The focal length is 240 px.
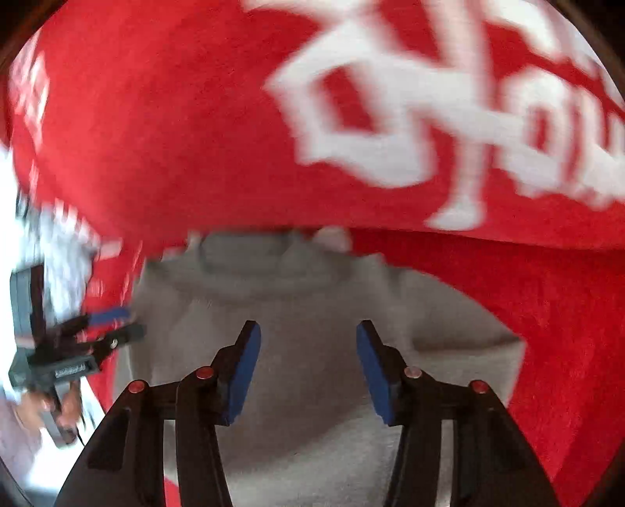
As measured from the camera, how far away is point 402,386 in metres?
0.071

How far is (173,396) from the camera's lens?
67mm

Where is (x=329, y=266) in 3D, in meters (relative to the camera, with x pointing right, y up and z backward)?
(0.016, -0.004, -0.196)

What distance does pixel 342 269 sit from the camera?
191mm

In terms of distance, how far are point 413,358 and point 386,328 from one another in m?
0.030

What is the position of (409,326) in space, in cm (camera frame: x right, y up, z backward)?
(6.9, -4.5, -15.3)

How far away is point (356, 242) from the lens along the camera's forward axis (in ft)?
0.636

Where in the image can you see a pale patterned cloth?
(66, 250)

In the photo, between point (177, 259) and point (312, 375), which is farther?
point (177, 259)

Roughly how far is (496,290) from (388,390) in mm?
129

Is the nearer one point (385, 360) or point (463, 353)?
point (385, 360)

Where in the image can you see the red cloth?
(195, 137)

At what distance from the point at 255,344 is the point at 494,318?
15.7 centimetres

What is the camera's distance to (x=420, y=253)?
16.9 centimetres

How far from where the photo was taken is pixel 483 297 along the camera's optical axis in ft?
0.456

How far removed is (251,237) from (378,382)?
19.6 centimetres

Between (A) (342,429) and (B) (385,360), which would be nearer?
(B) (385,360)

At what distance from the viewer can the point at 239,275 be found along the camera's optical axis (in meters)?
0.235

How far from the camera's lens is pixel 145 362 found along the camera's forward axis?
23.0cm
